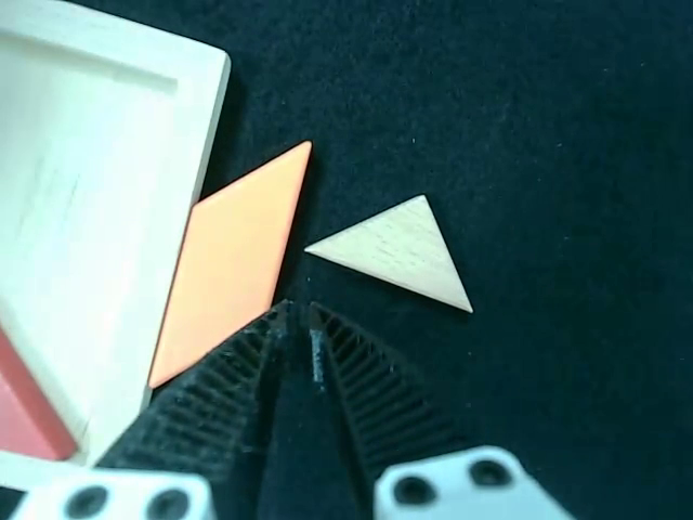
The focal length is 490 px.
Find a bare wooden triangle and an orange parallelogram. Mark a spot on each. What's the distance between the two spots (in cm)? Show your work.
Bare wooden triangle: pixel (401, 252), depth ≈ 13.1 cm
Orange parallelogram: pixel (233, 265), depth ≈ 12.7 cm
Difference across the image ≈ 4.4 cm
Depth difference = 13.1 - 12.7 = 0.4 cm
Total distance = √(difference across the image² + depth difference²) = √(4.4² + 0.4²) = 4.4 cm
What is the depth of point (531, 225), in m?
0.14
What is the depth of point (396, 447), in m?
0.08
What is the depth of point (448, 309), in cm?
14.0
